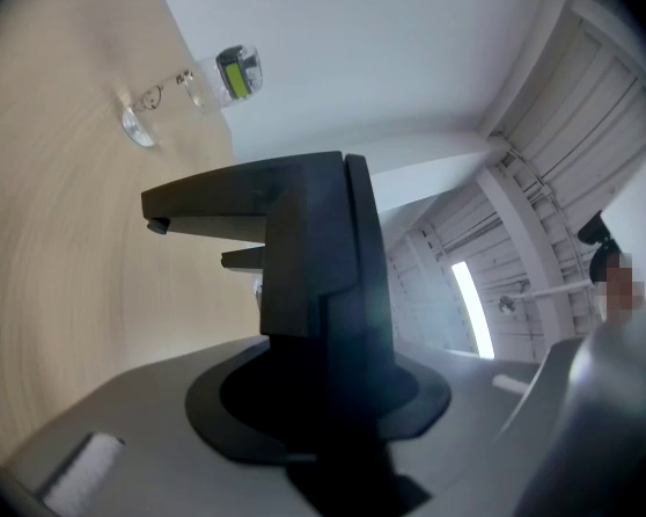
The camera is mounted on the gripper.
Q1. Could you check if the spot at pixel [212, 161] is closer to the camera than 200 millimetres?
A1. No

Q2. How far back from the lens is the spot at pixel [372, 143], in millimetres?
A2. 894

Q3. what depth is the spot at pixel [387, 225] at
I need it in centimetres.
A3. 252.5

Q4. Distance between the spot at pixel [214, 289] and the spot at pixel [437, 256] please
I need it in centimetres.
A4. 322.6

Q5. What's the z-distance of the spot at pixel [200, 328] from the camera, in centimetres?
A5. 17.0

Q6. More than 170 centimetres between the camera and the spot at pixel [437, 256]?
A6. Yes

